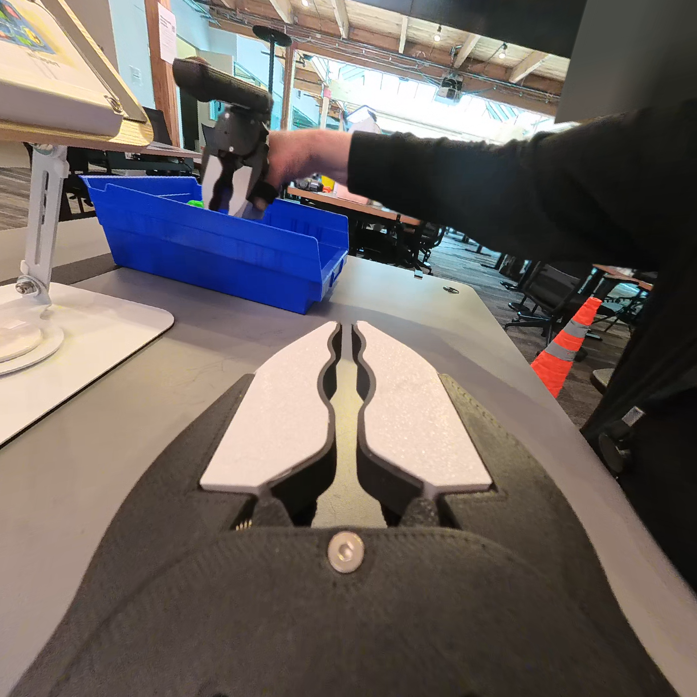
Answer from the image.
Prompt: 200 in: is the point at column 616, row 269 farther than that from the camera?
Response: No

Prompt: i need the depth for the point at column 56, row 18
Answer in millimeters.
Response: 227 mm

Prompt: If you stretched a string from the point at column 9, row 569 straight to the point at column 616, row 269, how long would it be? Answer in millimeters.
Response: 3187 mm

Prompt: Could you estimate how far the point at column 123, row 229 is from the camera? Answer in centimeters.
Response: 35.6 cm

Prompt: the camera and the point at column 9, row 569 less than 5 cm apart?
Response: No

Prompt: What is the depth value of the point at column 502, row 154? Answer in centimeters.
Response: 34.1 cm

